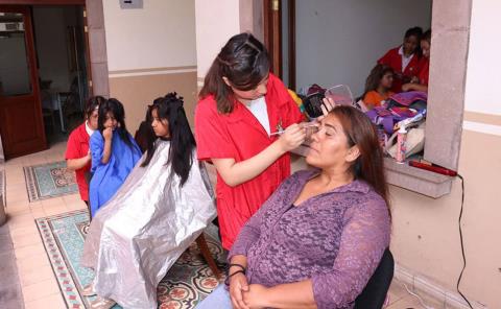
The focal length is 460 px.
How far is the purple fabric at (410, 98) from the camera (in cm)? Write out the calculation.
Edges: (389, 100), (427, 96)
True span ~ 21.6 cm
Apparent span = sqrt((427 - 389)**2 + (100 - 96)**2) = 38 px
Depth = focal length * true span / apparent span = 460 * 21.6 / 38 = 261.5 cm
